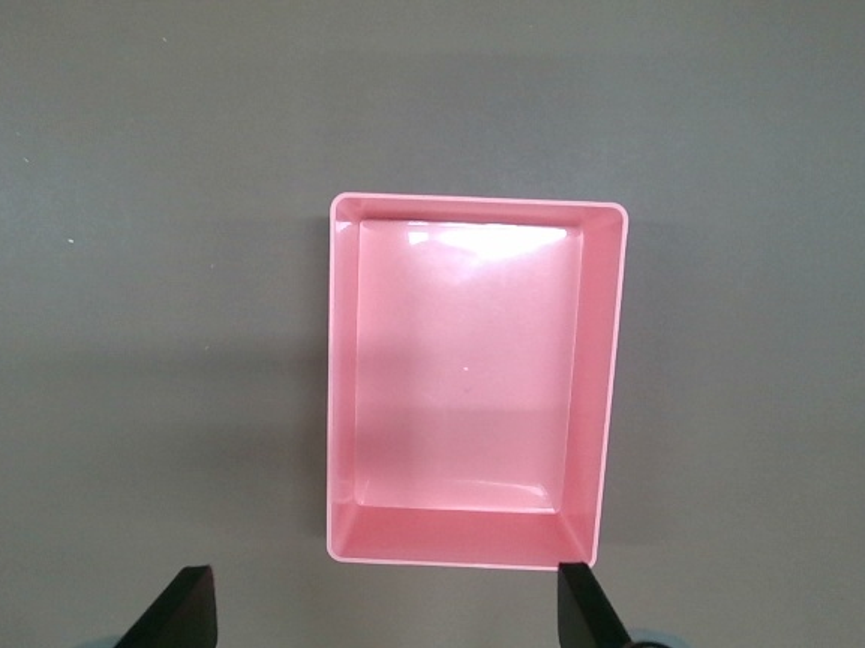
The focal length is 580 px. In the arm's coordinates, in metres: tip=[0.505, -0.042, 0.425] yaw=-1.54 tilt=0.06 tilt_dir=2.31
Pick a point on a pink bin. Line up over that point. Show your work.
Pink bin: pixel (472, 336)
Going straight down, the gripper lands at: (428, 357)
Offset right in the image ≈ 0.045 m
Offset up in the image ≈ 0.021 m
Image right, in the arm's axes = (cos(yaw), sin(yaw)) = (cos(-1.54), sin(-1.54)) = (0.031, -1.000)
Image up, in the arm's axes = (-sin(yaw), cos(yaw)) = (1.000, 0.031)
Move = offset right × image right + offset up × image up = 0.045 × (0.031, -1.000) + 0.021 × (1.000, 0.031) = (0.022, -0.044) m
New position = tip + move = (0.505, -0.042) + (0.022, -0.044) = (0.527, -0.086) m
Distance to move = √(0.022² + (-0.044)²) = 0.049 m
Lined up to begin with (within 0.02 m)? 0.049 ≥ 0.02, so no
